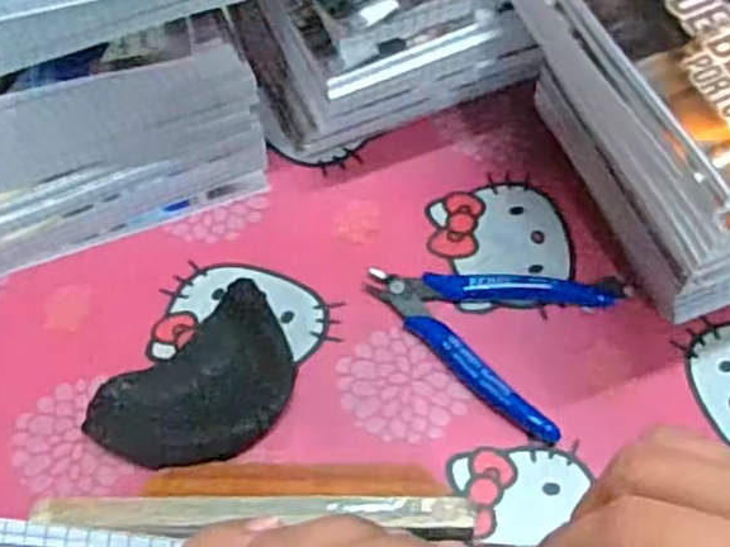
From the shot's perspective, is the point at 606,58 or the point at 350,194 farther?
the point at 350,194

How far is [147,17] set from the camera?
1.325ft

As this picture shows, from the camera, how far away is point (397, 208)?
48.9 cm

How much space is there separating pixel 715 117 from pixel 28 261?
35.9cm

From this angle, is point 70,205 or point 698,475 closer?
point 698,475

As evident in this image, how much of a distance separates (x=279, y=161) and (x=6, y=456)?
217mm

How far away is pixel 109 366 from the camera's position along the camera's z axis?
1.462 ft

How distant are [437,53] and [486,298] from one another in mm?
127

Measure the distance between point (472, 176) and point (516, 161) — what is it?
1.08 inches

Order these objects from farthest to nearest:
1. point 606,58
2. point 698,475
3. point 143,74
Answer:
point 143,74, point 606,58, point 698,475

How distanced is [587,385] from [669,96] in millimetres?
174

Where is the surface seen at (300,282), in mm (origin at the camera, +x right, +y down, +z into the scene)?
(-35, 5, 467)

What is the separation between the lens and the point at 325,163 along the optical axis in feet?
1.653

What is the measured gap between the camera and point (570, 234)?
18.62 inches

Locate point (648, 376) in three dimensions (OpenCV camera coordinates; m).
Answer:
(0.142, 0.052, 0.434)

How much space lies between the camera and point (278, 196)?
19.57 inches

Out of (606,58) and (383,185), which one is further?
(383,185)

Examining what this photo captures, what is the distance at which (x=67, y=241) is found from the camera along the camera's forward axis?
479mm

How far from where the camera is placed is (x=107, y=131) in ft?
1.428

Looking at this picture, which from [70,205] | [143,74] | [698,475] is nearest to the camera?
[698,475]

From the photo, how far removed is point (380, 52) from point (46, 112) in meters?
0.164

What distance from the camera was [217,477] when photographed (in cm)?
40.6

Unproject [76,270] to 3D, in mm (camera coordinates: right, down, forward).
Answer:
(-160, -2, 481)
